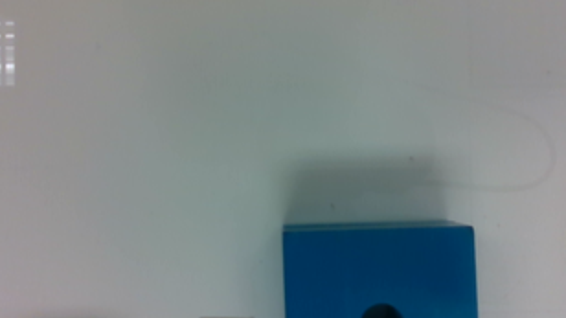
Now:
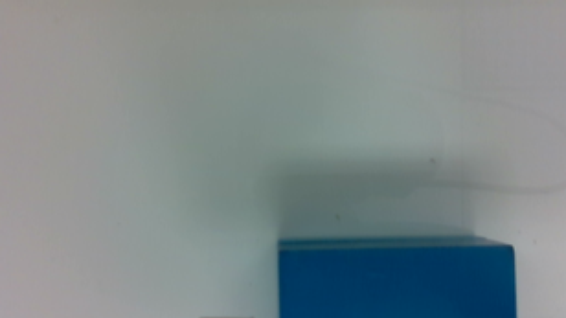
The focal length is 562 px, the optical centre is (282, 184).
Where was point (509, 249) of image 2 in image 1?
[470, 229]
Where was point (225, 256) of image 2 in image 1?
[239, 238]
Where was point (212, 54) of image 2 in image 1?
[228, 71]
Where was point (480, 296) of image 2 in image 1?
[446, 267]
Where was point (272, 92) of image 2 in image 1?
[278, 103]
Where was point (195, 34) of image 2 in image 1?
[214, 55]
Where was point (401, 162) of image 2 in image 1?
[385, 160]
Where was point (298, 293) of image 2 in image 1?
[299, 265]
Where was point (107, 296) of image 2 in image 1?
[144, 271]
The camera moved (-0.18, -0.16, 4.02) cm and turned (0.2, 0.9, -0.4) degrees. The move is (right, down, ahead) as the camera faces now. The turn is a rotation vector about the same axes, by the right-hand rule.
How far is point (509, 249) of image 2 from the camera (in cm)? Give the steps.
In image 1: (470, 229)
Lens distortion: small
With the camera's turn undone = (470, 229) rotated by (-0.2, -0.9, 0.4) degrees = (460, 232)
Parallax in x = 460 - 509 = -49 px
Pixels from centre = 460 - 282 = 178 px
Depth = (focal length · move right - pixels from centre · move ahead) / parallax = (562 · (-0.18) - 178 · 4.02) / (-49) = (-101.16 - 715.56) / (-49) = -816.72 / (-49) = 16.7 cm
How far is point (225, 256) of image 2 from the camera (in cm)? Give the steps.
In image 1: (239, 238)
Lens distortion: small
With the camera's turn undone = (239, 238) rotated by (-0.2, -0.9, 0.4) degrees = (230, 240)
Parallax in y = 240 - 256 = -16 px
Pixels from centre = 240 - 184 = 56 px
Depth = (focal length · move down - pixels from centre · move ahead) / parallax = (562 · (-0.16) - 56 · 4.02) / (-16) = (-89.92 - 225.12) / (-16) = -315.04 / (-16) = 19.7 cm
